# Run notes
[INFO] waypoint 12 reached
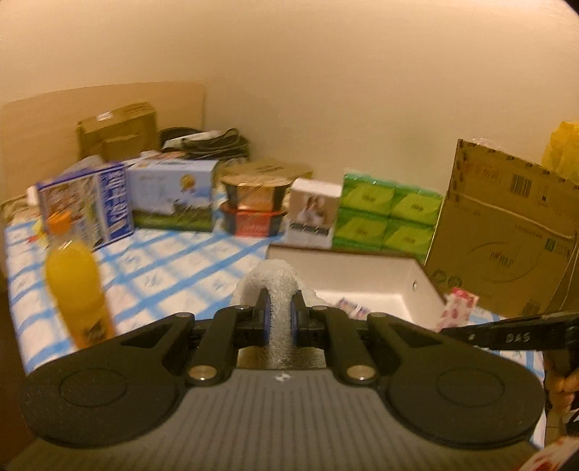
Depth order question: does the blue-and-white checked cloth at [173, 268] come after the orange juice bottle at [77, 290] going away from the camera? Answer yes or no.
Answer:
Yes.
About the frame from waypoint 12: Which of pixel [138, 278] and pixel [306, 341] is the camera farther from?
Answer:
pixel [138, 278]
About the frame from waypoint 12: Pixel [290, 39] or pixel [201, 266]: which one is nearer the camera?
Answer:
pixel [201, 266]
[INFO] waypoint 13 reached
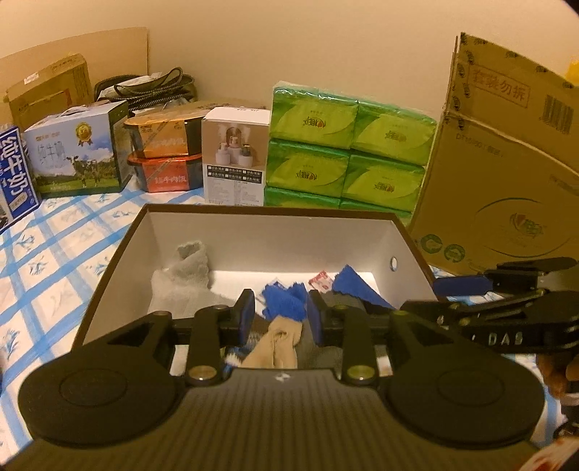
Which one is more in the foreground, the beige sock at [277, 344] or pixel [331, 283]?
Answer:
beige sock at [277, 344]
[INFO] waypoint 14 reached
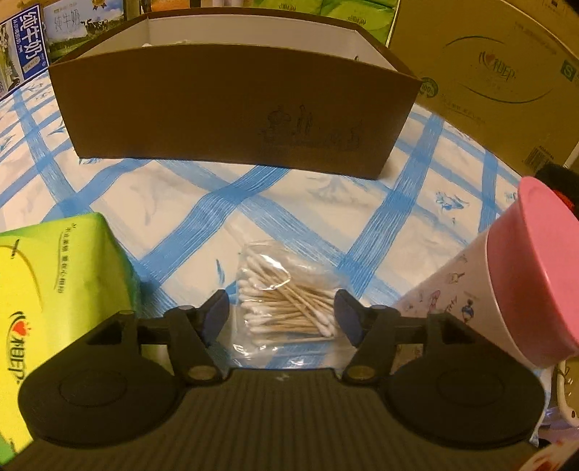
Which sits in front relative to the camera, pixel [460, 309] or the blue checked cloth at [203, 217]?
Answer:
pixel [460, 309]
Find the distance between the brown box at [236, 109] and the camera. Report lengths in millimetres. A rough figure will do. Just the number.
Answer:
205
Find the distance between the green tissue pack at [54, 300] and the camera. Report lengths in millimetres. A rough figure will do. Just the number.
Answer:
78
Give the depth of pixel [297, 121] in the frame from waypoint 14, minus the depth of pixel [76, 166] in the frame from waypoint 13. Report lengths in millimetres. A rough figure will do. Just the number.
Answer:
-279
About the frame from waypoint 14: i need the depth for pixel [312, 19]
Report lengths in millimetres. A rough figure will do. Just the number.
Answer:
318
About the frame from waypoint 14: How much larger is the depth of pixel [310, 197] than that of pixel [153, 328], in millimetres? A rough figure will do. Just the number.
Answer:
156
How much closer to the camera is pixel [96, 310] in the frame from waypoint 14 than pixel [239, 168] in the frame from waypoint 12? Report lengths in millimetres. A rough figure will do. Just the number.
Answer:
1184
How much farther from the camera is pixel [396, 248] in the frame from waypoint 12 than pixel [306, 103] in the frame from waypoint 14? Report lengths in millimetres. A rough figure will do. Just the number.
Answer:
459
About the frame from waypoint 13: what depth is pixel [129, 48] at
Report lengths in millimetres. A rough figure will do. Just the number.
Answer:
1110
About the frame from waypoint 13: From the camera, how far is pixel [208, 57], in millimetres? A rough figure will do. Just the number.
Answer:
1077
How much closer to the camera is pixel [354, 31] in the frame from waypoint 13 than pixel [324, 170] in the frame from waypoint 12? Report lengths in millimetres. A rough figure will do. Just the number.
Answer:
607
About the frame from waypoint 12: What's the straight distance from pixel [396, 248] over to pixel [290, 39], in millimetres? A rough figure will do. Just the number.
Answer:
1207
